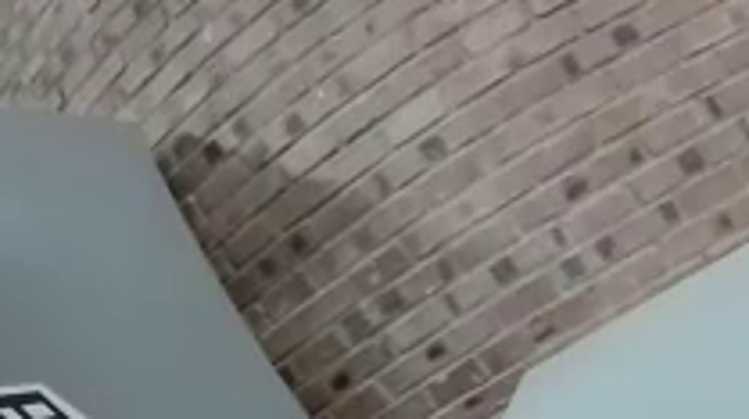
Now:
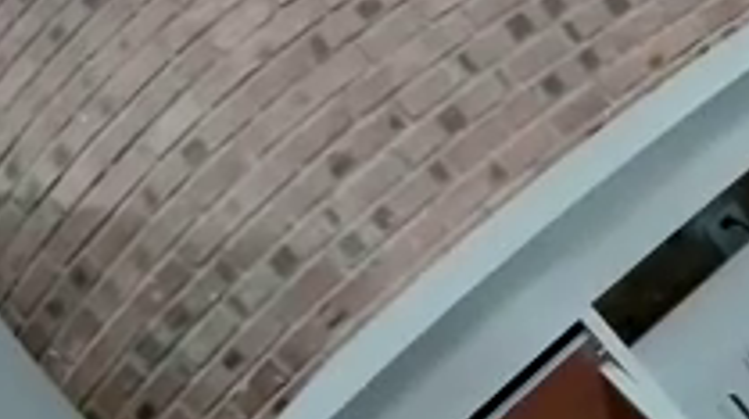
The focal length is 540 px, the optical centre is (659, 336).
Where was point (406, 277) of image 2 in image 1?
[618, 308]
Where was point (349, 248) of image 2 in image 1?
[569, 270]
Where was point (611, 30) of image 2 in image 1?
out of view
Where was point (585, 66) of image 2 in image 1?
out of view
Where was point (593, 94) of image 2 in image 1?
out of view
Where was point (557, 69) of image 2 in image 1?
out of view
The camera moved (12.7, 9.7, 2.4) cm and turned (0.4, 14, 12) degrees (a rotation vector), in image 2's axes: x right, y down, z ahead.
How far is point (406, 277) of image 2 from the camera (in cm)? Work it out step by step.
Match in image 1: (618, 308)
Lens distortion: too large to triangulate
Depth ~ 87.0 cm
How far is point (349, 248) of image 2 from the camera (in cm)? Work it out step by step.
Match in image 1: (569, 270)
Lens distortion: too large to triangulate
Depth ~ 82.5 cm
